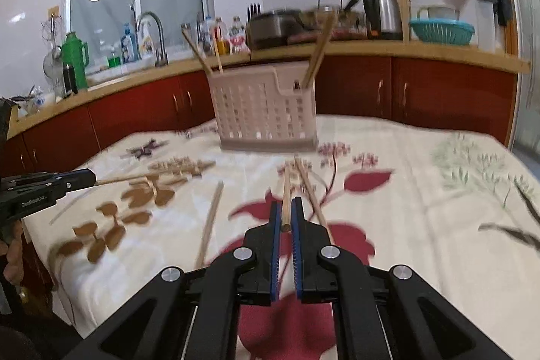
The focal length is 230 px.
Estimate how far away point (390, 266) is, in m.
0.17
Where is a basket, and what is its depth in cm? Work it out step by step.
Location: (260, 112)
Opposite edges: (260, 65), (265, 151)
Size in the image = sqrt((265 - 260)**2 + (151 - 65)**2) = 86 px
Real size ~ 14.7 cm
Distance = focal length * real size / size in the image = 230 * 14.7 / 86 = 39.3 cm
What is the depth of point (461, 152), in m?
0.33
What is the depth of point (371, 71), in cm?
65.2
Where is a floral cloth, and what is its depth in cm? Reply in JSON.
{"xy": [450, 206], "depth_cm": 21.8}
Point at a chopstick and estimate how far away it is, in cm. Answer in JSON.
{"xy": [317, 56], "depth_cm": 30.3}
